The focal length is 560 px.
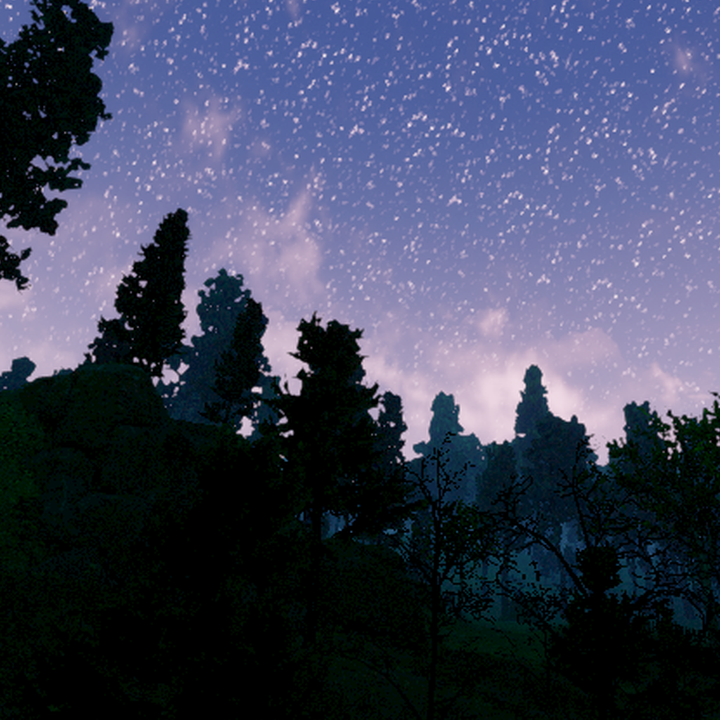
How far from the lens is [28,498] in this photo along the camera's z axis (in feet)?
85.2

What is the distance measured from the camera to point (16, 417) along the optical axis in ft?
97.1

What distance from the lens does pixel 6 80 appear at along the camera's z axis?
160 feet

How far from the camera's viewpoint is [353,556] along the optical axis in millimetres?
32893

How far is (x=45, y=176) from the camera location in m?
48.9

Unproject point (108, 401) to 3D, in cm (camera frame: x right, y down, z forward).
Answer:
(-1271, 191, 2961)

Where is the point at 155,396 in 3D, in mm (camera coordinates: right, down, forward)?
(-10822, 1735, 30833)

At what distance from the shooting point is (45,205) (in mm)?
50023

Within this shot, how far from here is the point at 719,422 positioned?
1603cm

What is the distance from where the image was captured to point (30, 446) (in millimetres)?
28288

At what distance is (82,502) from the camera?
2586cm
